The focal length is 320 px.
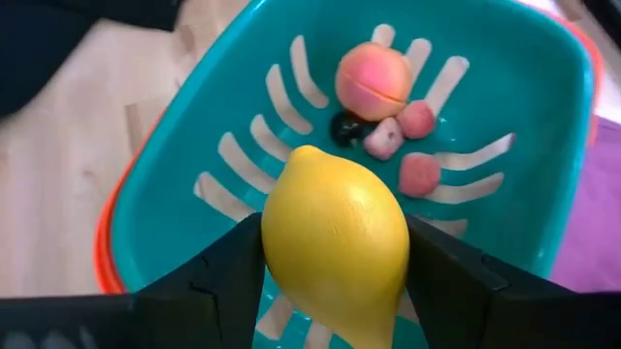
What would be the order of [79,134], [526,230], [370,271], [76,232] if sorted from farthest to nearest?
1. [79,134]
2. [76,232]
3. [526,230]
4. [370,271]

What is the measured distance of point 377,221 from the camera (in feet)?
0.269

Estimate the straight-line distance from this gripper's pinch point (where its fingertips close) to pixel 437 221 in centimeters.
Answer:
12.3

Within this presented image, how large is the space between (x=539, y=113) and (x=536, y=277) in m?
0.132

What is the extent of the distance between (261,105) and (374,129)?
79 mm

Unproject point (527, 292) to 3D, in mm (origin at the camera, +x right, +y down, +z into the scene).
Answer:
(42, 23, 59)

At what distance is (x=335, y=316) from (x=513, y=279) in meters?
0.046

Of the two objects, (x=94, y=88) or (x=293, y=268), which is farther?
(x=94, y=88)

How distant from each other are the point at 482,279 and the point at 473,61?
17.9cm

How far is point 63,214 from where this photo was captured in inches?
8.69

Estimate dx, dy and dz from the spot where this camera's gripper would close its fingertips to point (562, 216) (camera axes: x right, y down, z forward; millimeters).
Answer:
(83, -2, 6)

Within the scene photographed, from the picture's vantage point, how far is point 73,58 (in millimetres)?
262

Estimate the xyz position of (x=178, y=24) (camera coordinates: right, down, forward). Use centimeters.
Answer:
(-11.3, -12.9, 27.2)

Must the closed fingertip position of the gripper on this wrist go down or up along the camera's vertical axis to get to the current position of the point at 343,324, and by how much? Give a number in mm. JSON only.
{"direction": "down", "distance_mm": 25}

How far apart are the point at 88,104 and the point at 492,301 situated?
0.959 ft

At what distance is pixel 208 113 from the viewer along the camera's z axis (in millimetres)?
152

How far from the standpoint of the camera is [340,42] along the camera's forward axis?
21.9 centimetres

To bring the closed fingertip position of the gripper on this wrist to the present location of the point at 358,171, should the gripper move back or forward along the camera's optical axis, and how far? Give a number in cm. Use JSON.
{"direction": "back", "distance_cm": 1.8}

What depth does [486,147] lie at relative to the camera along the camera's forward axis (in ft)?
0.657

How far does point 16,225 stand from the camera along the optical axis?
21.8 centimetres

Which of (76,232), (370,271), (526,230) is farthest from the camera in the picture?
(76,232)

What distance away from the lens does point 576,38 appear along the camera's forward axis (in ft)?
0.505

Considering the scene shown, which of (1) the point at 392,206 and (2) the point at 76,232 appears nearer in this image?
(1) the point at 392,206

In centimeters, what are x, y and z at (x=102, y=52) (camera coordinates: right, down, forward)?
(-17.4, -10.1, 26.4)

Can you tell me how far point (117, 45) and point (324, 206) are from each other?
0.897 feet

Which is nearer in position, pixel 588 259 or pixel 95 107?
pixel 588 259

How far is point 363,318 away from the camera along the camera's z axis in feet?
0.283
